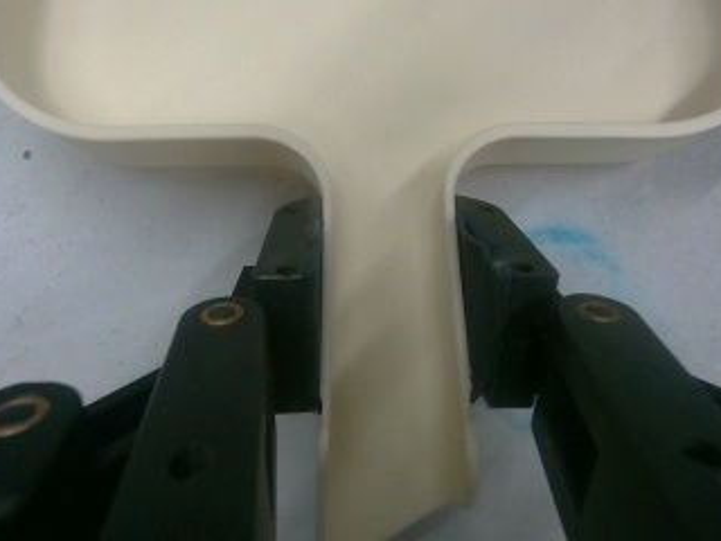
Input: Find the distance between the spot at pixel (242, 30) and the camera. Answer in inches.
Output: 4.7 in
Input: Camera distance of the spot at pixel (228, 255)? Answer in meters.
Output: 0.122 m
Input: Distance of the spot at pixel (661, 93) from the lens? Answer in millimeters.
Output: 111 mm
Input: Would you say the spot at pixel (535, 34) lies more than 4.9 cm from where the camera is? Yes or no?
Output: yes
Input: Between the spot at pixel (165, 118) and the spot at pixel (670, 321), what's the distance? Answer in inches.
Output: 5.0 in
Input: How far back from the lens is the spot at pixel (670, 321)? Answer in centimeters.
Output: 11.7 cm
